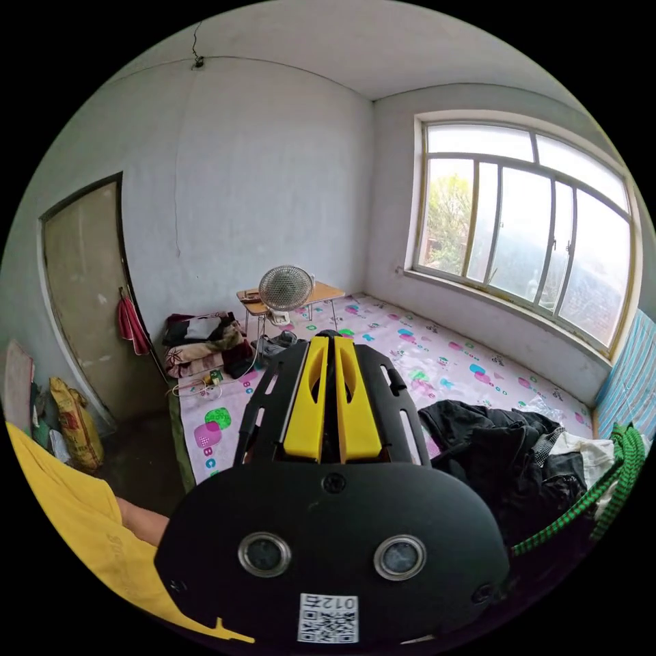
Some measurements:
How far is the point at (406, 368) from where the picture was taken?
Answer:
4.6 ft
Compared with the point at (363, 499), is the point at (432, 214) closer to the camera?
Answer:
No
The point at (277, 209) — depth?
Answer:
5.3 ft
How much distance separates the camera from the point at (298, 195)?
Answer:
5.4 ft
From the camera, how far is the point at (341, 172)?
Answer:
5.8 ft
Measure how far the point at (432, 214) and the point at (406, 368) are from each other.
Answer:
6.4 ft
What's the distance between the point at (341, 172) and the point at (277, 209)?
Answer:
3.1 ft
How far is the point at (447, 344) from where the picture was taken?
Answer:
5.7 ft
